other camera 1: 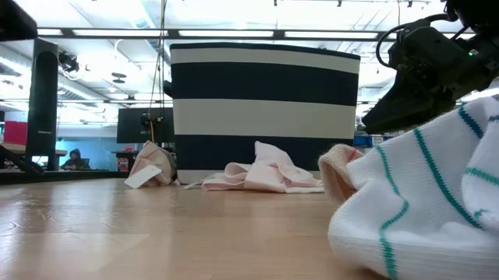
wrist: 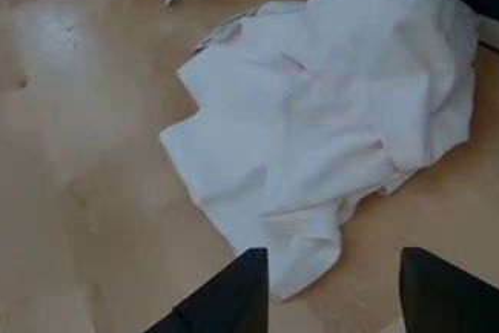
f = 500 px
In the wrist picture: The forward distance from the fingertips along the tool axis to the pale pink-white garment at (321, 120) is 115 mm.
